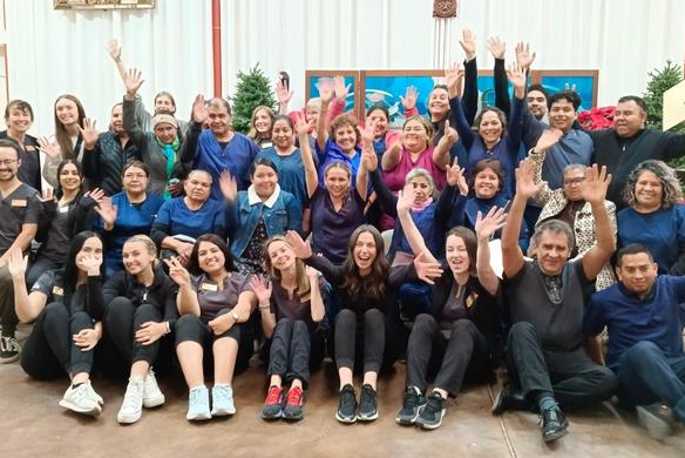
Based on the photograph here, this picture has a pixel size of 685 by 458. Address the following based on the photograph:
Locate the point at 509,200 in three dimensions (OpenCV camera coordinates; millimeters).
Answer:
(940, -162, 3555)

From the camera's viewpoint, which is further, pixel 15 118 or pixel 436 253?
pixel 15 118

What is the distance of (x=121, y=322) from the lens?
2996 millimetres

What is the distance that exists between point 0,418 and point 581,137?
134 inches

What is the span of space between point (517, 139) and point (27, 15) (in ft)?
21.8

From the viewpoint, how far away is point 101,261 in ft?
10.3

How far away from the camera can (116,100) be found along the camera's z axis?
7786 millimetres

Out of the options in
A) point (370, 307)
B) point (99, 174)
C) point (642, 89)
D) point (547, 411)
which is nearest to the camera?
point (547, 411)

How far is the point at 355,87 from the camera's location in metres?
7.23

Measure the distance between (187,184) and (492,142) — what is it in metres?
1.80

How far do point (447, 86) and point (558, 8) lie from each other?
12.8ft

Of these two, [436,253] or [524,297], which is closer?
[524,297]

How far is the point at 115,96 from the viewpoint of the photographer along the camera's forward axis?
25.6 feet

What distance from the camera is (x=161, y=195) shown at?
13.5ft

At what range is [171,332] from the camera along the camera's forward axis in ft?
10.1

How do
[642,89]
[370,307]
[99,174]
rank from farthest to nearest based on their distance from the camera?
[642,89] > [99,174] > [370,307]

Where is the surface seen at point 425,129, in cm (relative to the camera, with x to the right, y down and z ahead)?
(51, -61, 388)

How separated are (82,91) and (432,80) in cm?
428

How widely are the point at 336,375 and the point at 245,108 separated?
396 cm

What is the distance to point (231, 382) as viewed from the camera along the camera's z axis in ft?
10.4

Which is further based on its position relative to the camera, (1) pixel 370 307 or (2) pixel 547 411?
(1) pixel 370 307

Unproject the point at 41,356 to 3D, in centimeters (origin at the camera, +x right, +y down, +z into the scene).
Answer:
(-151, 64, 317)

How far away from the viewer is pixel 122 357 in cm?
314
